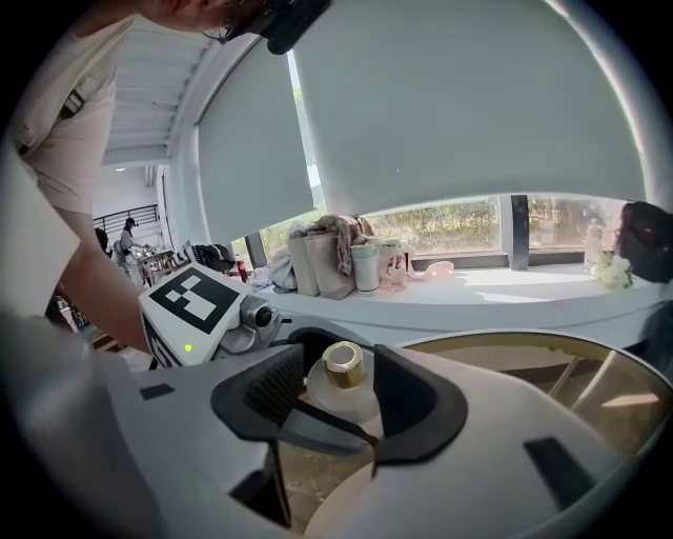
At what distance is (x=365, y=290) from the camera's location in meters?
0.565

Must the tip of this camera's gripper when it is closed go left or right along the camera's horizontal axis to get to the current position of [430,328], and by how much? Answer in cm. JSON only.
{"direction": "right", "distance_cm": 29.0}

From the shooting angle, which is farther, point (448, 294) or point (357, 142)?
point (357, 142)

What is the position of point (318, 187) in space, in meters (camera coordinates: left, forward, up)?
(0.099, 0.755, 0.402)

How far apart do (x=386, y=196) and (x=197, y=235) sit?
86.93 inches

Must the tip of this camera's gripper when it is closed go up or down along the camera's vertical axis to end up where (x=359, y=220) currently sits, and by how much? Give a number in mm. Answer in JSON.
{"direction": "up", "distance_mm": 250}

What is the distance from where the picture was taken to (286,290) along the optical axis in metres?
0.750

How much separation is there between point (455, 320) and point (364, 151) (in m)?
0.718

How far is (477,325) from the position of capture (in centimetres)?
35.6

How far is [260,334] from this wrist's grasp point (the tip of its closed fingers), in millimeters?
61

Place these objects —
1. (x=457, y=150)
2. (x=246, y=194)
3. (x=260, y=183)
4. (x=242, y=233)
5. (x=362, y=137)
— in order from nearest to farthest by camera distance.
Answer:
(x=457, y=150) → (x=362, y=137) → (x=260, y=183) → (x=246, y=194) → (x=242, y=233)

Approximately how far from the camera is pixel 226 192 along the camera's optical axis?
1.198 meters

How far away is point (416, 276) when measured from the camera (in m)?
0.614

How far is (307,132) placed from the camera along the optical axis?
2.212 feet

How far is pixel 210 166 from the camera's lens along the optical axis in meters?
1.282

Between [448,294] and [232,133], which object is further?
[232,133]

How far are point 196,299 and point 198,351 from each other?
0.145 ft

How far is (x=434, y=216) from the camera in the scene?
0.706 meters

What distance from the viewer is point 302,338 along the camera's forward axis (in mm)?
149

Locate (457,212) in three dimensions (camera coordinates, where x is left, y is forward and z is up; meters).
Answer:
(-0.579, 0.638, 0.265)

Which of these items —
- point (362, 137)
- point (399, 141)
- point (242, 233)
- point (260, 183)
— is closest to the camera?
point (399, 141)

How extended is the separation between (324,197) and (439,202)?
0.520 metres

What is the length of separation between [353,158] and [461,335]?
73.0cm

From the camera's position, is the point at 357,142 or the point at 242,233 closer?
the point at 357,142

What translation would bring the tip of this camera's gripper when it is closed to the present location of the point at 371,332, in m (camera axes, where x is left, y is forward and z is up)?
(-0.130, 0.439, -0.182)

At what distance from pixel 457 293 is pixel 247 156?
1.455 m

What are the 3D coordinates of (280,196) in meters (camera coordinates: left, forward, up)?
(0.340, 0.868, 0.419)
